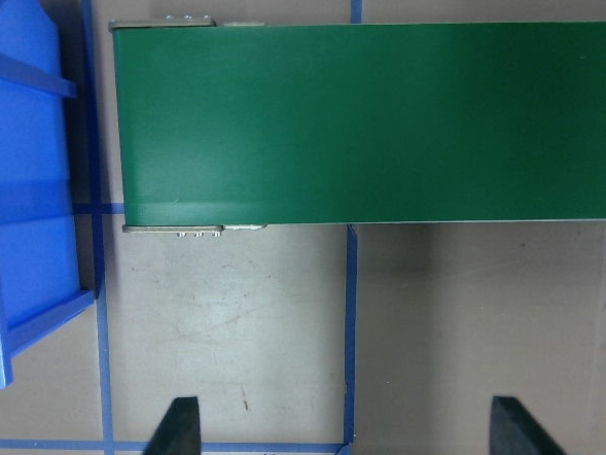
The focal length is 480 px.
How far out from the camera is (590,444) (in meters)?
0.466

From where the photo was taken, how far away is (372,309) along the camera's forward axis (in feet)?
1.494

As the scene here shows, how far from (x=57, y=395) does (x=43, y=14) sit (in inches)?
13.81

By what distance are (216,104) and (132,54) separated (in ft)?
0.239

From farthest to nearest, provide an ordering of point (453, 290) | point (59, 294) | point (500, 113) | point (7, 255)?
point (453, 290) → point (59, 294) → point (500, 113) → point (7, 255)

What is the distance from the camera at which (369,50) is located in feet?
1.189

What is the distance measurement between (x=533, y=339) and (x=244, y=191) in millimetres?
311

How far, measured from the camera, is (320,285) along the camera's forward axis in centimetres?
45.4

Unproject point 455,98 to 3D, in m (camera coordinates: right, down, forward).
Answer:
(0.117, -0.099, 0.365)

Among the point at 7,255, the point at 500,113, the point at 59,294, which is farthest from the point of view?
the point at 59,294

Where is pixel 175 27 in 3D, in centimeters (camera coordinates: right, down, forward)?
(-9.6, -15.0, 36.3)

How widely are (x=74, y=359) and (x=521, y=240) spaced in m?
0.444

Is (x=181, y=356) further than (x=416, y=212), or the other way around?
(x=181, y=356)

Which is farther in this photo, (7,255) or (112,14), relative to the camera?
(112,14)

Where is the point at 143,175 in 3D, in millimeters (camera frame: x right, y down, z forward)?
(-125, -41, 377)

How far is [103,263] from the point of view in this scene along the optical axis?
0.456 m

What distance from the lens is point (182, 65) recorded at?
0.367 meters

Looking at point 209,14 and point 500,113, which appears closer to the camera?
point 500,113

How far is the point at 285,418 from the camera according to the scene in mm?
470

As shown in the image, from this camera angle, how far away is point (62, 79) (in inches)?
16.04

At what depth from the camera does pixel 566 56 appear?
0.360 metres

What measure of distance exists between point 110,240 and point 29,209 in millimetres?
89

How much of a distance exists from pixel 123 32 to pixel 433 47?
233mm
